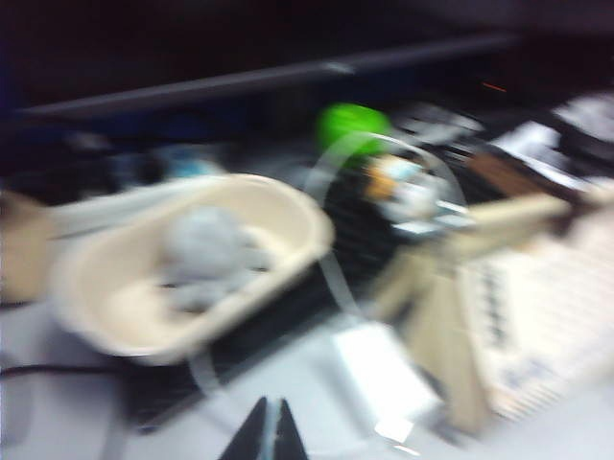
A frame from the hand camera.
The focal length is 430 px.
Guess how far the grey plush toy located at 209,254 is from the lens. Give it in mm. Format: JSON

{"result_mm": 306}

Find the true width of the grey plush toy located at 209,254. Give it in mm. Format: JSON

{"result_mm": 73}

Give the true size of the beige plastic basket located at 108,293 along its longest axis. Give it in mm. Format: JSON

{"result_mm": 192}

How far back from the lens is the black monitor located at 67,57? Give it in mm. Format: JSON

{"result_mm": 347}

